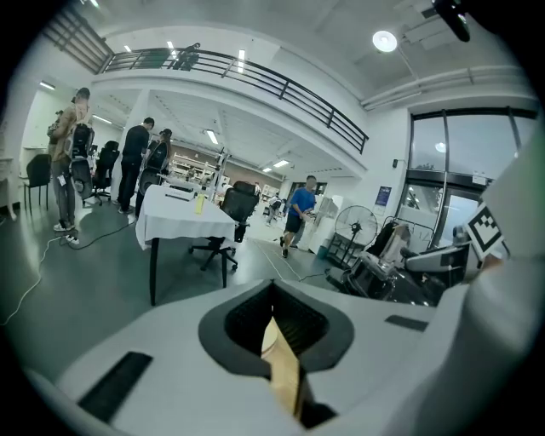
How distant is point (304,248) from point (328,120)? Report lengths in meters. Reply in plain English. Answer: Taking depth into account, point (328,120) and point (304,248) are 3.5 metres apart.
Give me the depth of point (310,127). Report lengths in meters. Reply in plain English. Answer: Looking through the camera, point (310,127) is about 2.3 metres away.
Estimate the distance from the camera to point (328,120). Report lengths in meters. Reply in plain English. Answer: The camera's distance to point (328,120) comes out to 2.5 metres.
What's the distance to point (334,250) from the camera position? Report lengths in meters. Reply in plain English. Answer: Point (334,250) appears at a camera distance of 3.1 metres.
Where along the depth axis is point (387,175), counting from the camera? Report lengths in meters. Reply in plain English. Answer: The depth of point (387,175) is 2.3 metres.
